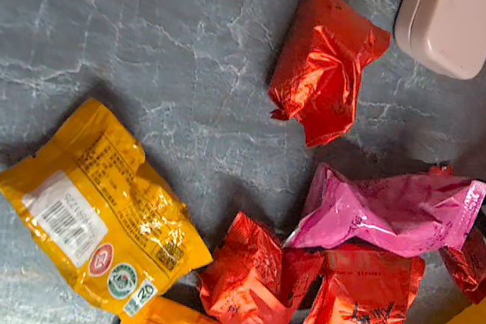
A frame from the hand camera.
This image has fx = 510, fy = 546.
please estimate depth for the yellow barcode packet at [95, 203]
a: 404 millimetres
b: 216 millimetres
b

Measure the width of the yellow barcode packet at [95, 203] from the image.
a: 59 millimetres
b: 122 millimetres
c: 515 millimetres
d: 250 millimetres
a

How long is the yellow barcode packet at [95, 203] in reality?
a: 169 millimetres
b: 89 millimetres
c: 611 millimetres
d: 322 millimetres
b

